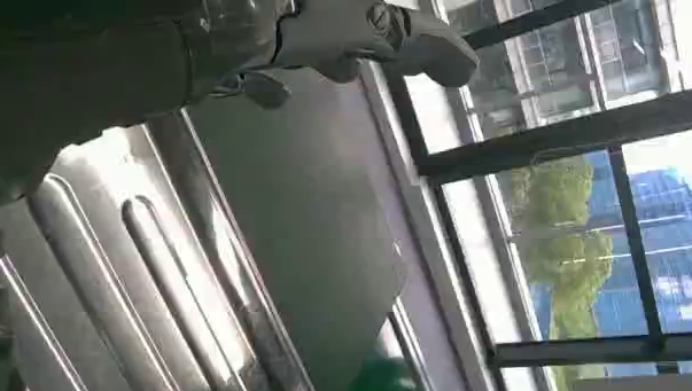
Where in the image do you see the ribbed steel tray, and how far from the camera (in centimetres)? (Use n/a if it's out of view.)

(149, 305), 27.5 cm

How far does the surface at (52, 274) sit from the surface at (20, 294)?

1.7 cm

